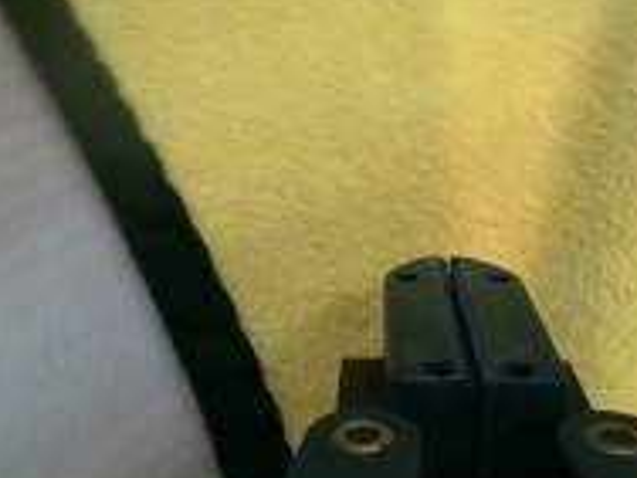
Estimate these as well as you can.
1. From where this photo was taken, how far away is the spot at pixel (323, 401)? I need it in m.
0.118
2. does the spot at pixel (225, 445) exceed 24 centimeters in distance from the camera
no
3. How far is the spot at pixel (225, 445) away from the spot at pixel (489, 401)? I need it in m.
0.043
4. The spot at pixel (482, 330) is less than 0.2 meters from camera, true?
yes
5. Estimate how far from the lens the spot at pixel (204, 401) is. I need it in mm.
107
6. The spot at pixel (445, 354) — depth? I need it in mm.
84
